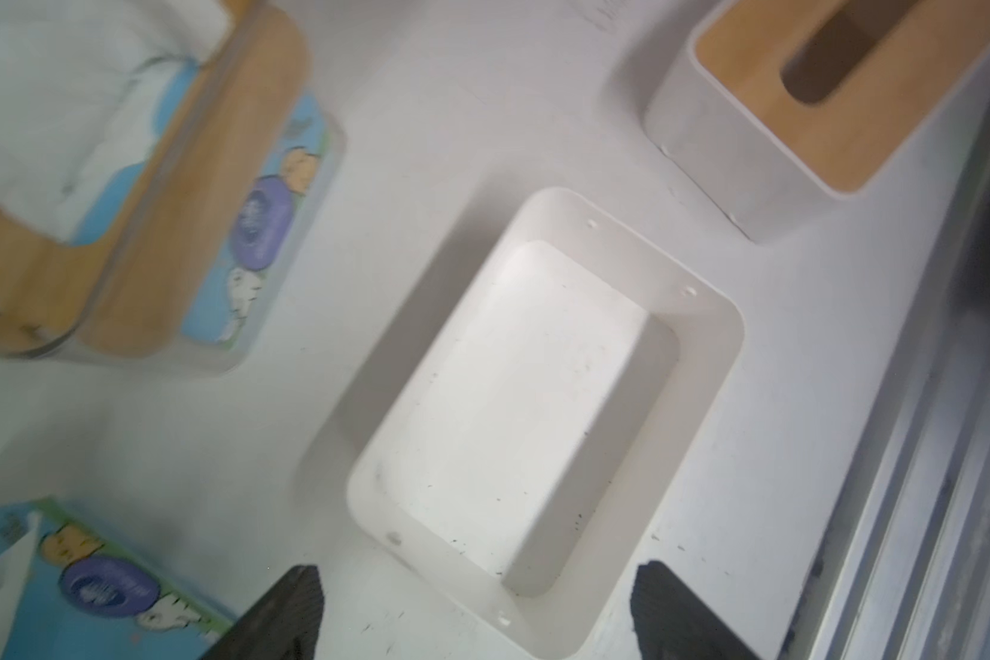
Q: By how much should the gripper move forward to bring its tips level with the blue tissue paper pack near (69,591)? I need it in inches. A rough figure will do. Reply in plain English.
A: Ignoring sideways offset, the blue tissue paper pack near (69,591) is ahead of the fingertips along the gripper's axis by 2 in.
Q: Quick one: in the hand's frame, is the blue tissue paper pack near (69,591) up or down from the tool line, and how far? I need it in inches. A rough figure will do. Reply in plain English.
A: The gripper's vertical error to the blue tissue paper pack near (69,591), expressed in its own frame, is 3 in down.
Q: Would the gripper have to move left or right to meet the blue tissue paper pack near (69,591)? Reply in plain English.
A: Compared with the jaws, the blue tissue paper pack near (69,591) is off to the left.
